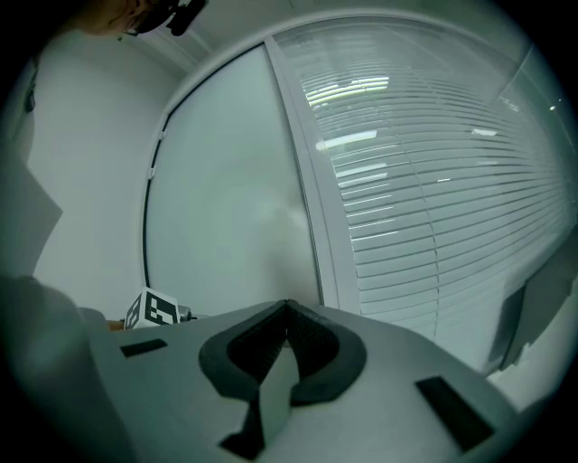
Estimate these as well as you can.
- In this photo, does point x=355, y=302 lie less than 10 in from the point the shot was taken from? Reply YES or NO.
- YES
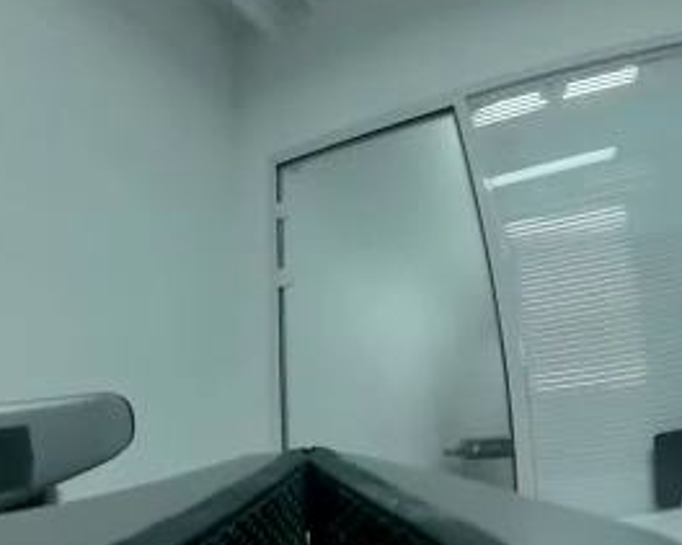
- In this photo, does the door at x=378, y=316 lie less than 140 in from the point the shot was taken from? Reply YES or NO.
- YES
